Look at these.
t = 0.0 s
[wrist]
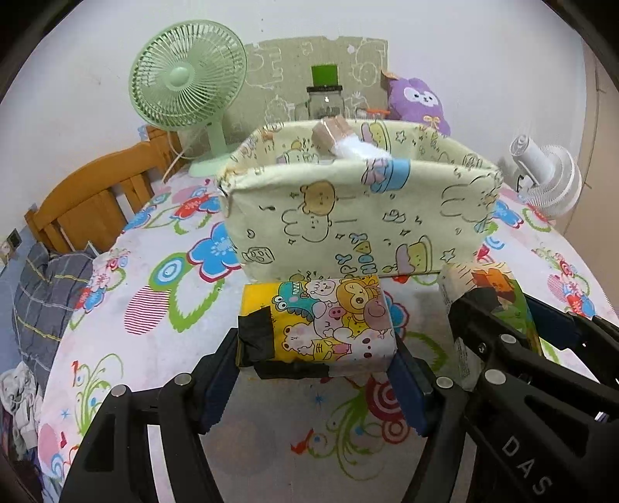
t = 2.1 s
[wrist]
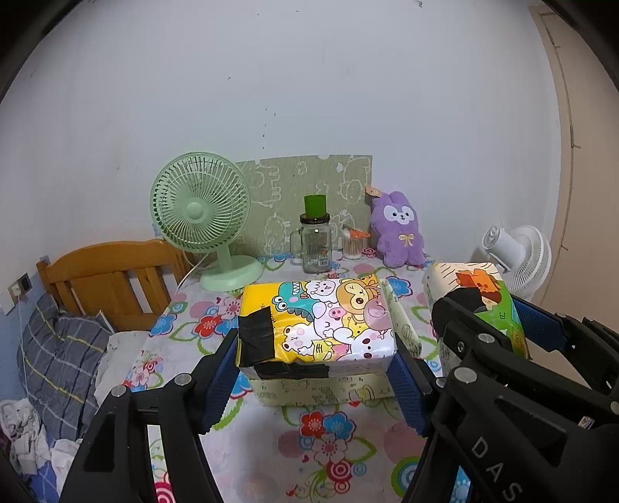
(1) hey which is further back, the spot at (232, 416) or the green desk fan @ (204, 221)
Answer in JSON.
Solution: {"estimate": "green desk fan @ (204, 221)"}
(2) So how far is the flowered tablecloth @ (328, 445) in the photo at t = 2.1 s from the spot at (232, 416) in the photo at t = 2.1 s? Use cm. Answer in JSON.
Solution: {"estimate_cm": 13.0}
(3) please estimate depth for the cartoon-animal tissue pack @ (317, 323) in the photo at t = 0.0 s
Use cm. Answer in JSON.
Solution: {"estimate_cm": 10.8}
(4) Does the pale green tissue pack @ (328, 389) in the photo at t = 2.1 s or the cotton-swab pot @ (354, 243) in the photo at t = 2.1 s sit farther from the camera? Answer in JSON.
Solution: {"estimate": "cotton-swab pot"}
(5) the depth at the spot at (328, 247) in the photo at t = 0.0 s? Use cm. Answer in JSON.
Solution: {"estimate_cm": 15.9}
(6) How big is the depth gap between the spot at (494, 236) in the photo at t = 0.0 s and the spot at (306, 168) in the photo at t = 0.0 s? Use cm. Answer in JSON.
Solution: {"estimate_cm": 9.8}
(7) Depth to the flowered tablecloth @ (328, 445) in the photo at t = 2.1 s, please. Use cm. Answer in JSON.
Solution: {"estimate_cm": 22.2}
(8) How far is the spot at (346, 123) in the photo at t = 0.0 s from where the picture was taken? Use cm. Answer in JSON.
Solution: {"estimate_cm": 21.4}
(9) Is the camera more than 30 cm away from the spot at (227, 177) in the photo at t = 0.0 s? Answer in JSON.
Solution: {"estimate": false}
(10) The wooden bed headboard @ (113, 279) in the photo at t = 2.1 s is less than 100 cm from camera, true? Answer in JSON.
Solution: {"estimate": true}
